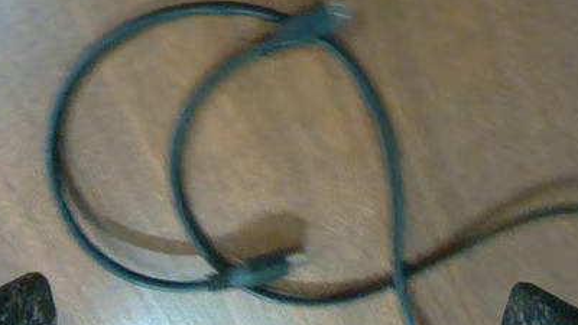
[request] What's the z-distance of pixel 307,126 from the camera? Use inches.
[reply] Close to 9.5 in.
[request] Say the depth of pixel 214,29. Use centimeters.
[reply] Looks like 22.3 cm.
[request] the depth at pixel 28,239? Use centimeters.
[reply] Around 23.9 cm.
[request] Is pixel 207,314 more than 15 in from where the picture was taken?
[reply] nope
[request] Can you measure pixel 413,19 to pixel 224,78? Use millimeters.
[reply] It's about 100 mm.
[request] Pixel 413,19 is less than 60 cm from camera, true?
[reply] yep
